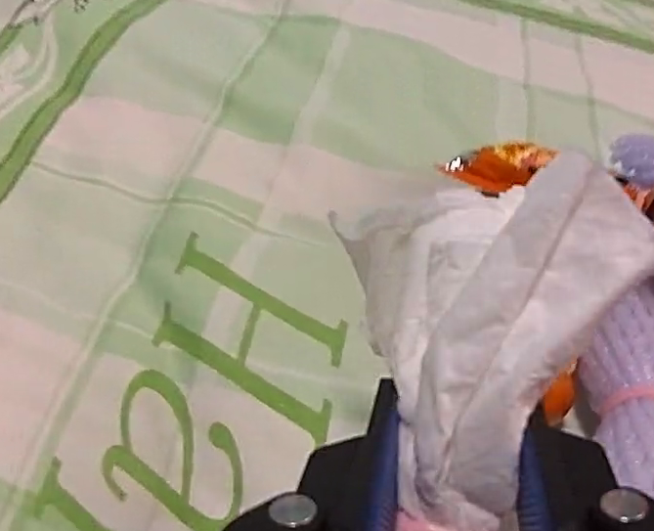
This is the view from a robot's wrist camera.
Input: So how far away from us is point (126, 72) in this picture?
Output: 30.7 centimetres
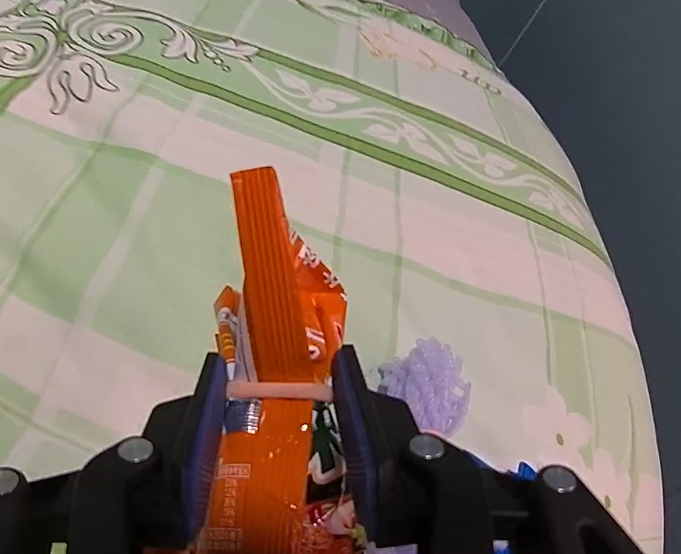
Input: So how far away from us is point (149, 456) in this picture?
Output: 7.1 centimetres
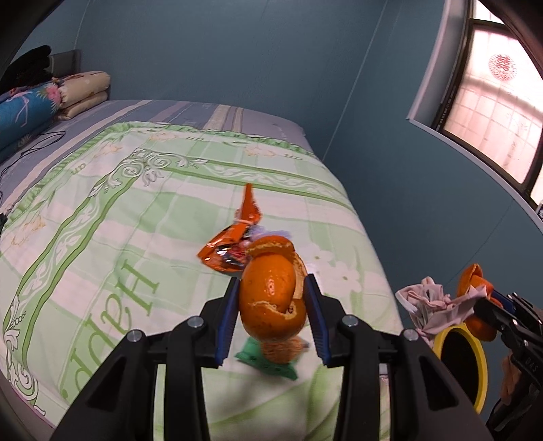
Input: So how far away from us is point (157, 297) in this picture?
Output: 23.8 centimetres
